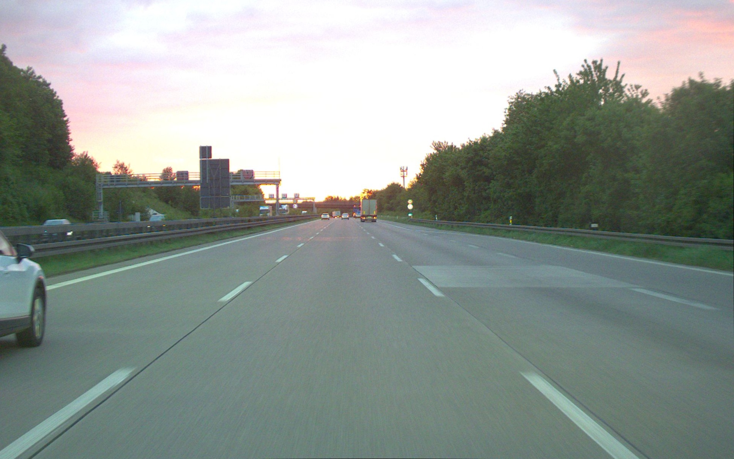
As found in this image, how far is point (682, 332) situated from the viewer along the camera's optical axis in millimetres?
16416

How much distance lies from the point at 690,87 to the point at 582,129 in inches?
813

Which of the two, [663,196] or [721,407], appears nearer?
[721,407]

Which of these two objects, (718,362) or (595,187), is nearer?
(718,362)

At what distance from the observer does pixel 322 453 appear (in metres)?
8.10

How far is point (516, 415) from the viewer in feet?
31.6

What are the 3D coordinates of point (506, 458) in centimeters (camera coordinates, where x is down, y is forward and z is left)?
(141, 799, -87)

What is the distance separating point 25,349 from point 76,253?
69.3 feet

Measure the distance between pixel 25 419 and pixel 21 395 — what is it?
4.29ft

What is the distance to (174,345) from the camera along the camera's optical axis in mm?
14451

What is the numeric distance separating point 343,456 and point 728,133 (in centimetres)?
4621

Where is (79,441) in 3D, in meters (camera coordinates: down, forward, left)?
(1.39, 8.48, 1.85)

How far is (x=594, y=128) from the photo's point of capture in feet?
234

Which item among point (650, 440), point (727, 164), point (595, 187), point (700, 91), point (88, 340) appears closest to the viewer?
point (650, 440)

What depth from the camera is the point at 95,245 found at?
3579 cm

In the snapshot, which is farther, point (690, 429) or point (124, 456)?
point (690, 429)

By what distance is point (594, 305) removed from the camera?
808 inches

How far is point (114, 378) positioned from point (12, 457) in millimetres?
3703

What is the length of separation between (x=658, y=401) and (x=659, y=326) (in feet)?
22.2

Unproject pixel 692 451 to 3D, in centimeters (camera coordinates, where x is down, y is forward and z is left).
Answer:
(141, 824, -207)

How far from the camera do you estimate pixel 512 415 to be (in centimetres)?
966

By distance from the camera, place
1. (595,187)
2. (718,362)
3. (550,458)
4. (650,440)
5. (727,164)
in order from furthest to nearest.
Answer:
(595,187) → (727,164) → (718,362) → (650,440) → (550,458)

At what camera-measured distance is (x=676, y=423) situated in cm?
933
